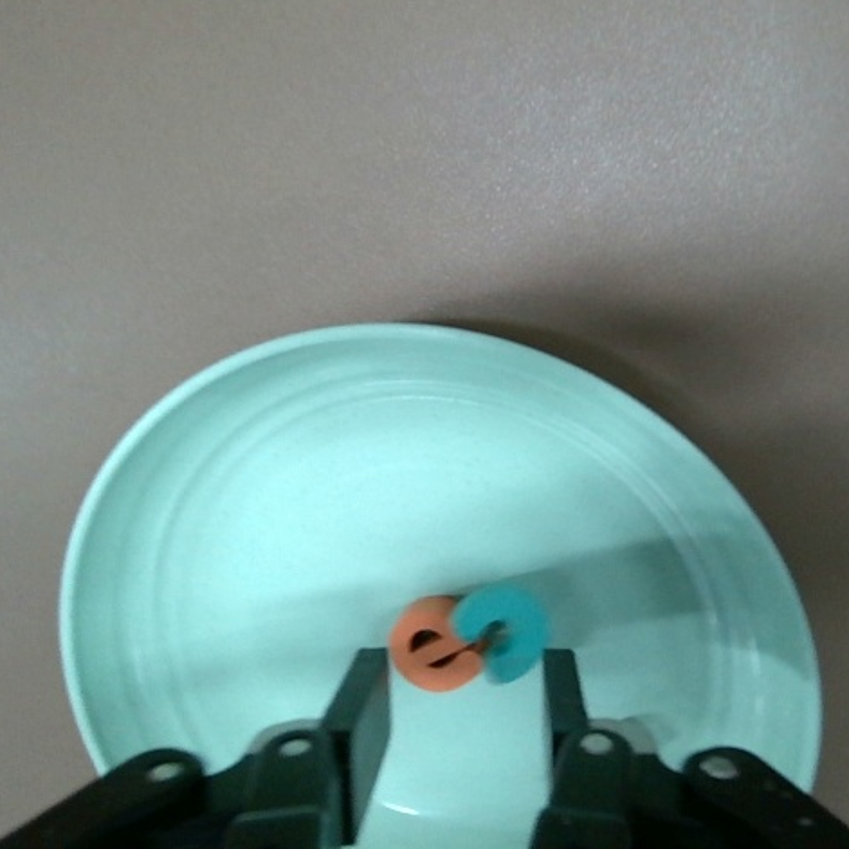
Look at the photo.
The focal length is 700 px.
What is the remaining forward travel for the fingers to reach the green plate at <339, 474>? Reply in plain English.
The forward offset of the green plate at <339, 474> from the gripper's fingertips along the approach axis is 2.6 cm.
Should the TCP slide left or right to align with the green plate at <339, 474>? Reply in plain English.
To center on the green plate at <339, 474>, the arm must translate left.
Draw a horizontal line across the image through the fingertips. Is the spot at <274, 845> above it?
No.
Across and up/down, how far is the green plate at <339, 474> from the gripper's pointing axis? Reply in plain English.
The in-plane displacement from the gripper axis to the green plate at <339, 474> amounts to 3.4 cm to the left and 4.7 cm up.
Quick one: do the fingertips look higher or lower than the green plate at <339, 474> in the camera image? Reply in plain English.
In the camera image, the fingertips appear lower than the green plate at <339, 474>.
